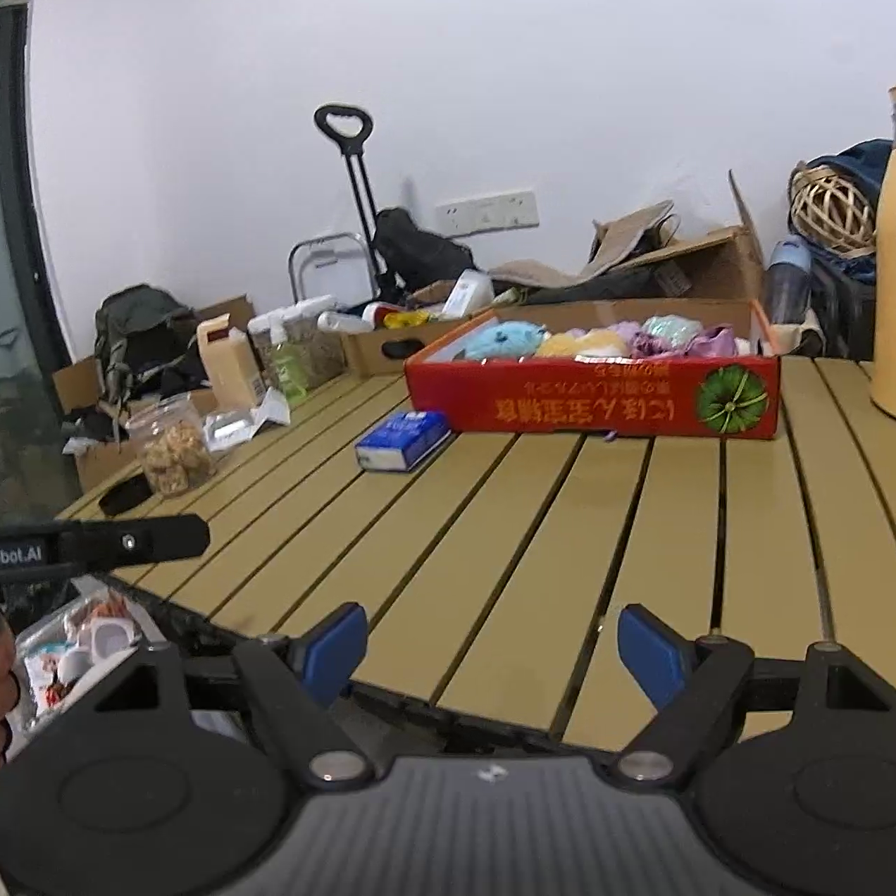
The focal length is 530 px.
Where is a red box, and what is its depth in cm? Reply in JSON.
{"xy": [494, 395], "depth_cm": 44.8}
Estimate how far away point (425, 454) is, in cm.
44.8
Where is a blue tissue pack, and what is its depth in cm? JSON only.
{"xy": [396, 446], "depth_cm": 42.4}
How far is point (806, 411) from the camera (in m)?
0.413
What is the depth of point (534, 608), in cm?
27.0
